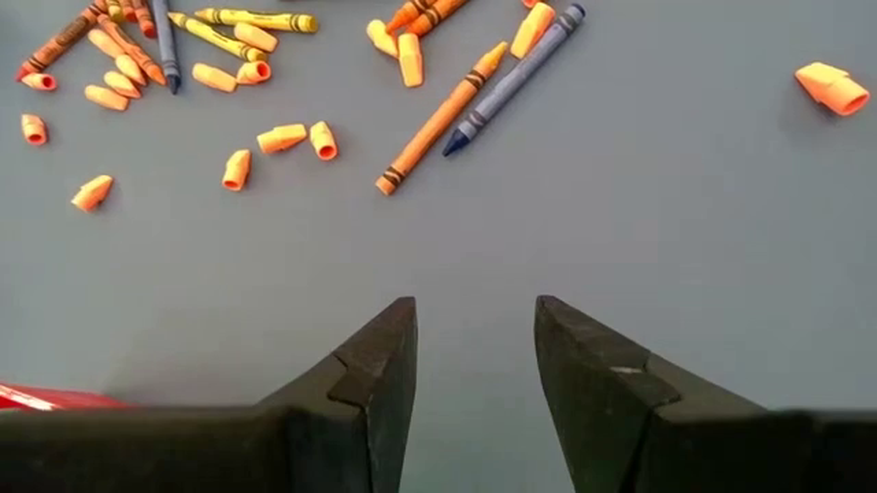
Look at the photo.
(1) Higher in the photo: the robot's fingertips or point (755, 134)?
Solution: point (755, 134)
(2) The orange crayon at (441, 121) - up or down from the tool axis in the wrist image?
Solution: up
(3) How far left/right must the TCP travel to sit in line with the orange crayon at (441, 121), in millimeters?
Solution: left 8 millimetres
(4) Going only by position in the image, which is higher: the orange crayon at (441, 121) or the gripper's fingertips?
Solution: the orange crayon at (441, 121)
